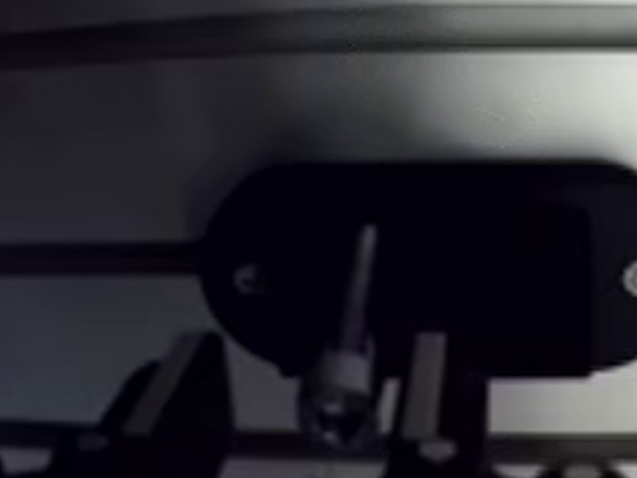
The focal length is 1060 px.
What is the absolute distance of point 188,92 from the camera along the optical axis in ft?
0.719

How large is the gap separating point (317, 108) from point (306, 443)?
3.31 inches

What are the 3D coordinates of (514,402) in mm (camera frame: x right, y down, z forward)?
(44, 37, 235)

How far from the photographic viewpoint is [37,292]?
248 mm

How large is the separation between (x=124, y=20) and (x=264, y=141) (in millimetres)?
39

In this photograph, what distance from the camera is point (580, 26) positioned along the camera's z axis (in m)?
0.203

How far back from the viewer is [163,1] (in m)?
0.212

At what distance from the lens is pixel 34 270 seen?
0.811 ft

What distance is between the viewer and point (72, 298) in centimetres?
24.6

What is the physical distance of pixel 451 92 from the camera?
0.683 ft

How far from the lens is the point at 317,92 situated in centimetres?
21.4

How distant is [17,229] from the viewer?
241 millimetres

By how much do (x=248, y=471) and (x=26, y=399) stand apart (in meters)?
0.060

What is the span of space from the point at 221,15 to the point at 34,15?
42mm

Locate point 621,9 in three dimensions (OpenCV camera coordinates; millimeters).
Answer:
(59, -46, 200)

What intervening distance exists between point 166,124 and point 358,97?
0.139ft

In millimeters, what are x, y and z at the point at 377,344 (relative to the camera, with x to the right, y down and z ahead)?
(12, 22, 215)
